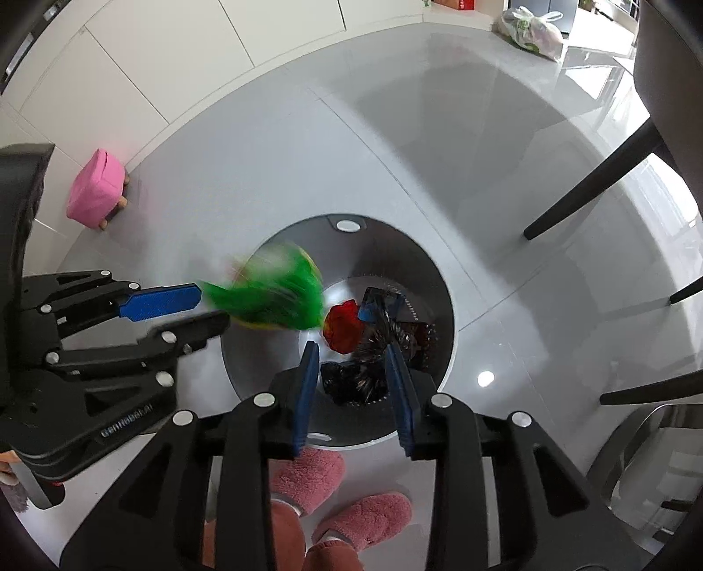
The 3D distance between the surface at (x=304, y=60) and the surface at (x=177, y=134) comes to 62 cm.
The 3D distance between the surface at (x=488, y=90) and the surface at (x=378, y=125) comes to 43 cm.
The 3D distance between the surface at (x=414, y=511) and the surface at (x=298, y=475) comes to 24 cm.
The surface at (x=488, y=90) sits 63 cm from the camera.
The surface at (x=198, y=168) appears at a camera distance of 72 cm.
